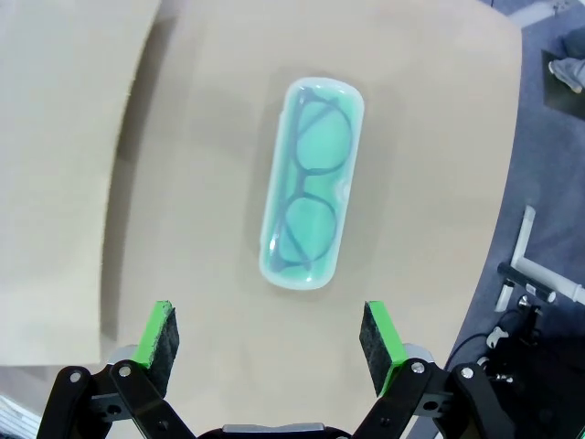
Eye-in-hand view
Has the spot at (323,146) got more than 350 mm of space between it and the camera? Answer yes or no.

No

the depth at the spot at (241,309)?

281 mm

Next: depth of the spot at (362,359) minus depth of the spot at (344,111).

67 mm

Which one is more in the foreground, the spot at (27,142) or the spot at (380,196)?

The spot at (27,142)

depth of the spot at (362,28)

244 mm

How much is the distance from the spot at (27,142) to the spot at (362,28)?

280 mm

